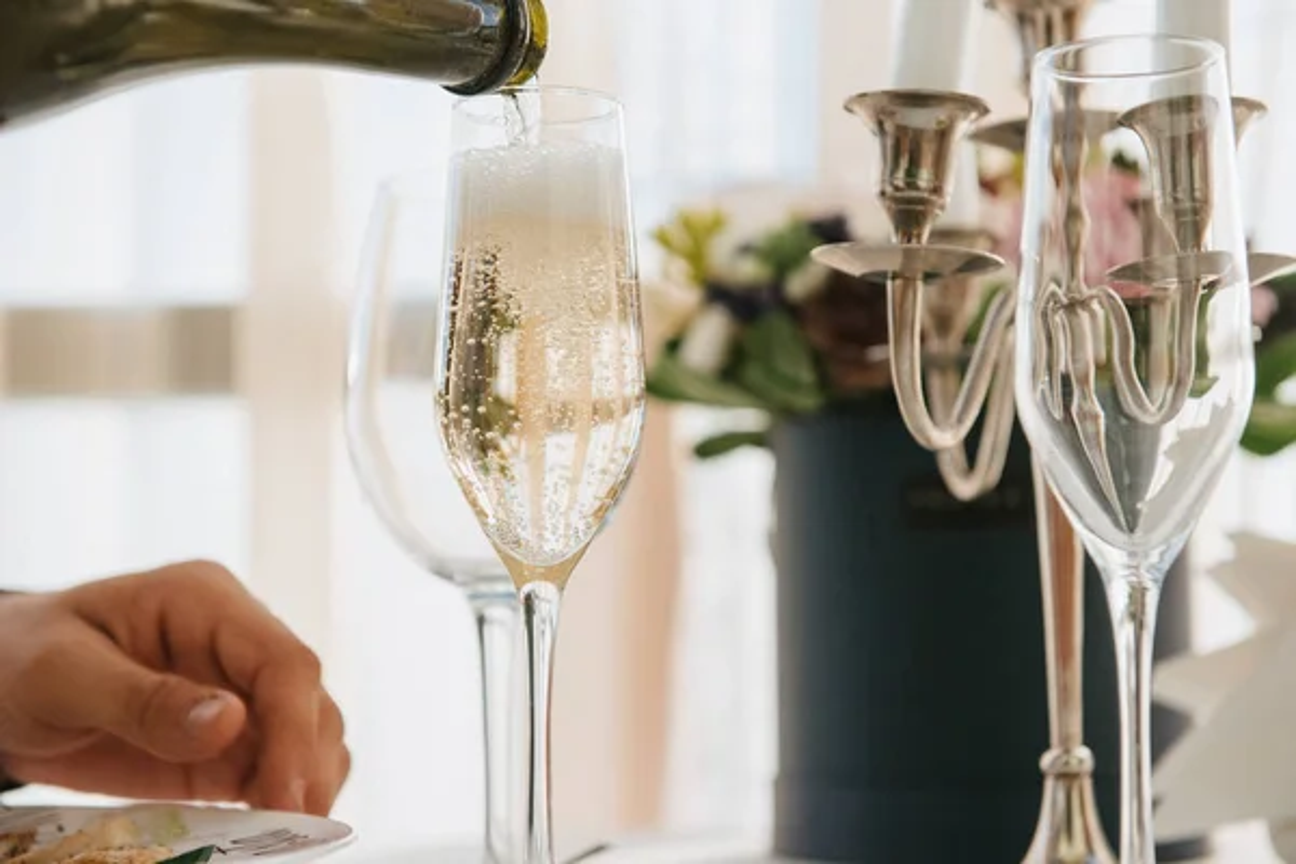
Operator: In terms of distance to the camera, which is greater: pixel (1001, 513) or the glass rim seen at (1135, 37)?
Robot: pixel (1001, 513)
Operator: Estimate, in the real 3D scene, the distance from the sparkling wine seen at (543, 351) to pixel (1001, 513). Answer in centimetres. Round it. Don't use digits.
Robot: twenty-eight centimetres
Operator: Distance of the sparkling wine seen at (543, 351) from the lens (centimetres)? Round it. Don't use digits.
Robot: seventy-two centimetres
